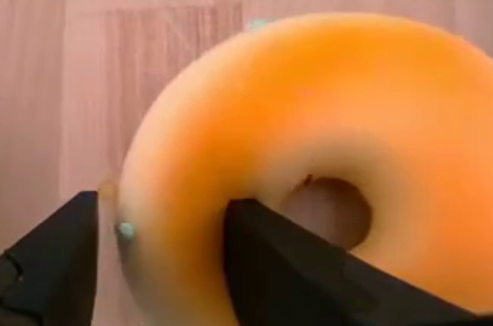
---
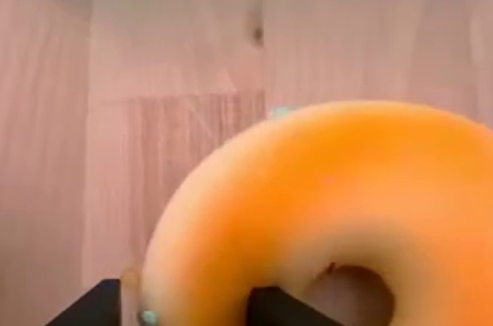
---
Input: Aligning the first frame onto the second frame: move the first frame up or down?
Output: down
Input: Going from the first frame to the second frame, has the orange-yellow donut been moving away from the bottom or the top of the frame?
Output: the top
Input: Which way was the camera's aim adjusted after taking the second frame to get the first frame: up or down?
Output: down
